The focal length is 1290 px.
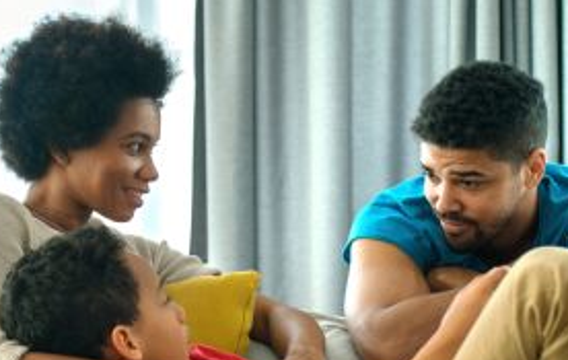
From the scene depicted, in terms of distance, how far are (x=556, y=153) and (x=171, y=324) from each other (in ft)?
5.69

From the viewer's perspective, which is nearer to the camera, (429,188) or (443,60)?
(429,188)

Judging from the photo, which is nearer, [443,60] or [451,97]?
[451,97]

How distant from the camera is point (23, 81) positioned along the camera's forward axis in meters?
2.05

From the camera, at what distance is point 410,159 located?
3347 millimetres

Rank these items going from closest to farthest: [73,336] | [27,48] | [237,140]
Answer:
[73,336]
[27,48]
[237,140]

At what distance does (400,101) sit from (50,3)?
941 mm

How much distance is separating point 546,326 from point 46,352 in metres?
0.66

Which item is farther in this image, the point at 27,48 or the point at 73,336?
the point at 27,48

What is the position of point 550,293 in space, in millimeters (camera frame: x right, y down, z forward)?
(309, 131, 1504)

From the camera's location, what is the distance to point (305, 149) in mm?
3324

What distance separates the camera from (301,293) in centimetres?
328

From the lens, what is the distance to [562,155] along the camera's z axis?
3.25 m

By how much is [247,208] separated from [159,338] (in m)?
1.54

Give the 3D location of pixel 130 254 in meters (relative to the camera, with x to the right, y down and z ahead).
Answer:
(-0.21, 0.10, 1.79)

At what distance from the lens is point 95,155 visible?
1.99 m

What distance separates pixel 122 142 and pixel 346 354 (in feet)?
1.77

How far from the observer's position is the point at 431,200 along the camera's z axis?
223 centimetres

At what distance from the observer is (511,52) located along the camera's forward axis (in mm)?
3314

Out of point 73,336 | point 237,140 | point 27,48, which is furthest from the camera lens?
point 237,140

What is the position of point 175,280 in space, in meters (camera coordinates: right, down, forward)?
(-0.18, 0.17, 2.14)

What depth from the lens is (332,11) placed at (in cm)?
332

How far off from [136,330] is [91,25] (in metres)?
0.58
